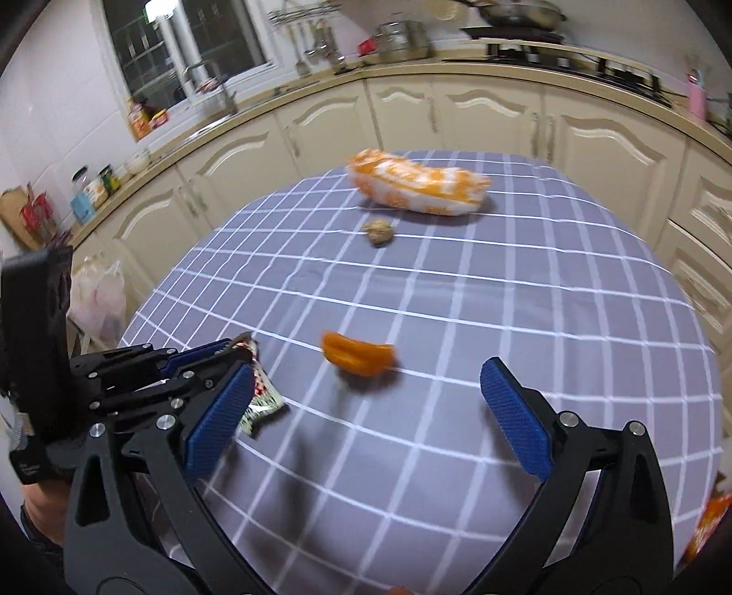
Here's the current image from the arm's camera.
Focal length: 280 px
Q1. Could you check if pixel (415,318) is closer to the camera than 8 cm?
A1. no

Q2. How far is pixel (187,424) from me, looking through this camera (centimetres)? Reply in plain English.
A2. 6 cm or so.

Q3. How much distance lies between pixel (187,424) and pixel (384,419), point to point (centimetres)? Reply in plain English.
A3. About 10 cm.

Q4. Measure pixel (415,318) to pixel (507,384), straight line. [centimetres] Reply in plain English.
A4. They're about 9 cm apart.

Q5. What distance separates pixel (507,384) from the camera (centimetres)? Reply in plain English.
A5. Roughly 9 cm from the viewpoint.

